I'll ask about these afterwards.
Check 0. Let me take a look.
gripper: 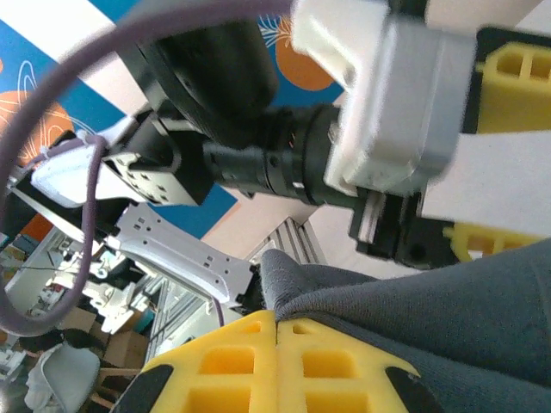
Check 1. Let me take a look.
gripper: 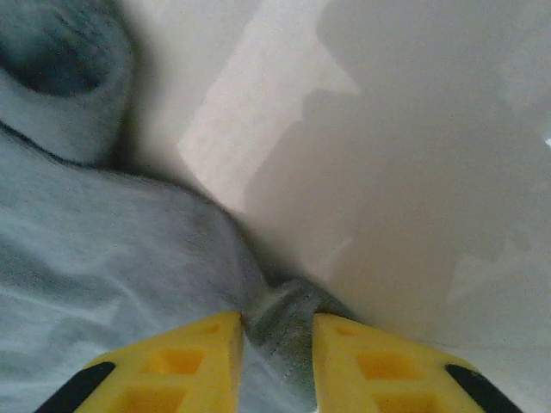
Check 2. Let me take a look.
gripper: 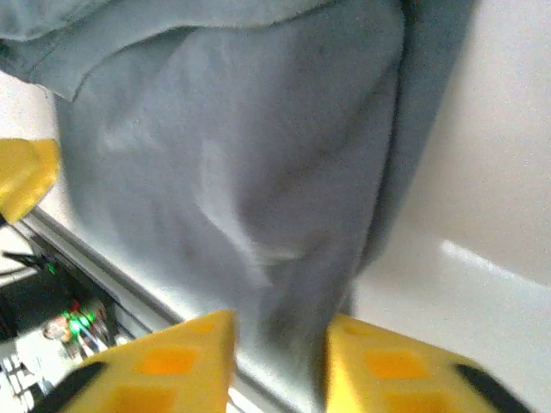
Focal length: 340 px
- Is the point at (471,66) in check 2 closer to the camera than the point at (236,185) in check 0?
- Yes.
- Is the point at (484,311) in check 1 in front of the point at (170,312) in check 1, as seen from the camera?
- Yes.
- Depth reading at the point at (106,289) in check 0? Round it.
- Around 132 cm.
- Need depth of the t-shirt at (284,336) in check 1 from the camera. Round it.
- Around 8 cm.
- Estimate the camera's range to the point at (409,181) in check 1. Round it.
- Around 6 cm.
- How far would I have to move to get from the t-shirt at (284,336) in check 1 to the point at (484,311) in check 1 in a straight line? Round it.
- Around 5 cm.
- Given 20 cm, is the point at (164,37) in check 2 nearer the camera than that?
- Yes.
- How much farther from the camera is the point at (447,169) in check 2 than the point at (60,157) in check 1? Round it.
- 2 cm.
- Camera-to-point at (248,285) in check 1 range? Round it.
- Around 9 cm.
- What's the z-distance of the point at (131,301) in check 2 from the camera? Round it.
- Around 30 cm.
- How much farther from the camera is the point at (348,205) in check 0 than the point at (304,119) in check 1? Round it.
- 11 cm.
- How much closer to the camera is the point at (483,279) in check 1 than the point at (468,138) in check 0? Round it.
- 47 cm.
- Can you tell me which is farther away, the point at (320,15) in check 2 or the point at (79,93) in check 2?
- The point at (79,93) in check 2.
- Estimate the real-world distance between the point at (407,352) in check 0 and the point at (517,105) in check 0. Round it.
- Around 13 cm.
